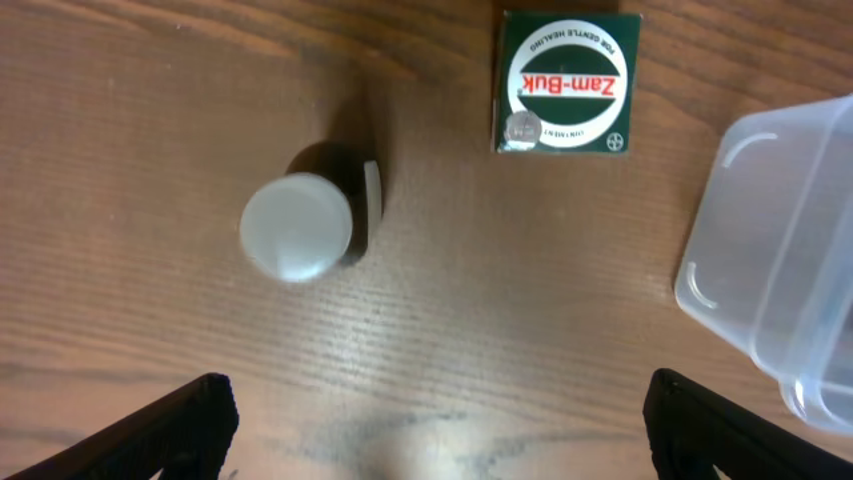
Question: camera to the dark green Zam-Buk box located at (567, 54) distance pls
Report lengths in mm. Leave out the unit.
Answer: 196

Question: In camera terms, does the TCP go up or down to point at the dark green Zam-Buk box located at (567, 54)?
Answer: up

Question: The dark green Zam-Buk box located at (567, 54), left or right of the fingertips, and how much (mm)? Leave out the unit. Positive means right.
Answer: 63

